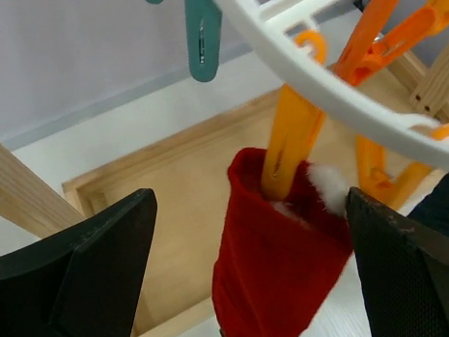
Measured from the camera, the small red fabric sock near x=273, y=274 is 0.17 meters away.
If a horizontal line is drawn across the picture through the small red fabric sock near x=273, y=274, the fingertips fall above it.
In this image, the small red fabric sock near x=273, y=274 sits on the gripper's right.
